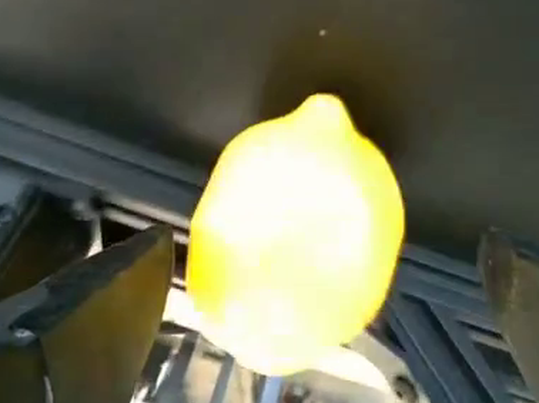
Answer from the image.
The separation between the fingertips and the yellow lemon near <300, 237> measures 8 millimetres.
